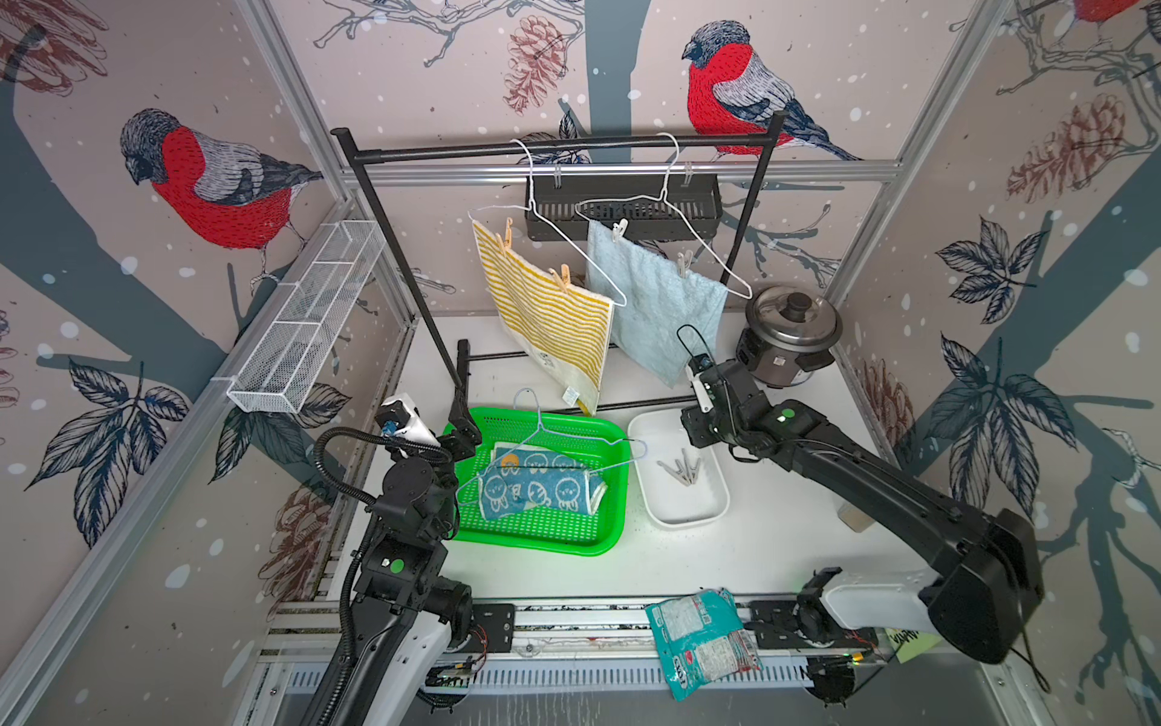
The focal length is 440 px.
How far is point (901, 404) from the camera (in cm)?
96.3
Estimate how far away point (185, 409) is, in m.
0.62
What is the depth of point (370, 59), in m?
0.81
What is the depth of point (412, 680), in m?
0.57
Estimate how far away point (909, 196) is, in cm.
95.8
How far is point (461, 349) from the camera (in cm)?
113.9
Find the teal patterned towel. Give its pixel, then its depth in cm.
(518, 478), 88.0 cm
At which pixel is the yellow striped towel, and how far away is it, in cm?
(565, 327), 85.7 cm
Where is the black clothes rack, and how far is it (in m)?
(349, 138), 0.597 m
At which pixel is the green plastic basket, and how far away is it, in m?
(600, 436), 0.913 m
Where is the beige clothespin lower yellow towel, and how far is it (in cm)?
(563, 279), 75.0 cm
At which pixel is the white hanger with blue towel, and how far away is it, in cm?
(662, 196), 72.4 cm
